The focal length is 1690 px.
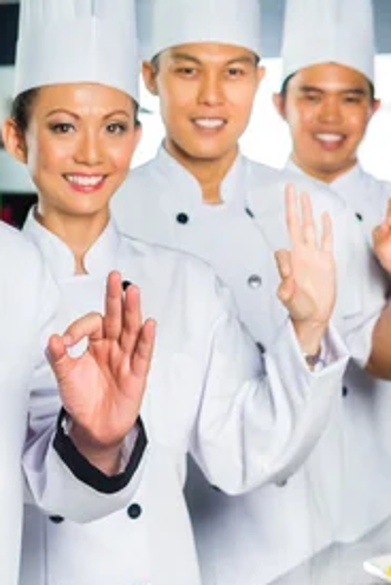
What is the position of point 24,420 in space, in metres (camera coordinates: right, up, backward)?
(-0.24, -0.18, -2.38)

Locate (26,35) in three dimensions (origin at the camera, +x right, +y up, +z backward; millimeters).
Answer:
(-300, 457, -2978)

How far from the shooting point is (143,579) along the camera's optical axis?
2.80m

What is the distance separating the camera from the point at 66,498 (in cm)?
235

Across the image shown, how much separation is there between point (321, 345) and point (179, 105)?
0.89 m

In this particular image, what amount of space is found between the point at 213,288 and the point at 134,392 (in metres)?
0.75

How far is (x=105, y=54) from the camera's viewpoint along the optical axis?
292cm

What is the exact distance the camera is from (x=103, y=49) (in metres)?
2.92

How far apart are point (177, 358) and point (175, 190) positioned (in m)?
0.68

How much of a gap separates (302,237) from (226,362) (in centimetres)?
29

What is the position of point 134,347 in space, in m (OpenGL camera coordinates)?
(-0.08, -0.07, -2.22)

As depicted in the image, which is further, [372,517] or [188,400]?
[372,517]

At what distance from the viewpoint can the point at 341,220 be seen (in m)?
3.85

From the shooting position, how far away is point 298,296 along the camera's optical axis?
2608 mm

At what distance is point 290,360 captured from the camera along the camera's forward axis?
8.51 feet

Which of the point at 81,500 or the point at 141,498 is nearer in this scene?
the point at 81,500

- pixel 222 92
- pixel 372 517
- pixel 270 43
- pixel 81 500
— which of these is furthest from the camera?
pixel 270 43

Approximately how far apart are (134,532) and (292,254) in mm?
545

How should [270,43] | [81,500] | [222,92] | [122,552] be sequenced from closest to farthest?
[81,500] → [122,552] → [222,92] → [270,43]

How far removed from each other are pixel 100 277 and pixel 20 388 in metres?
0.60

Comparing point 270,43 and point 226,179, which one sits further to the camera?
point 270,43

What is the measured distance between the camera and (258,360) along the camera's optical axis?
2908 mm

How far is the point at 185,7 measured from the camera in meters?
3.40
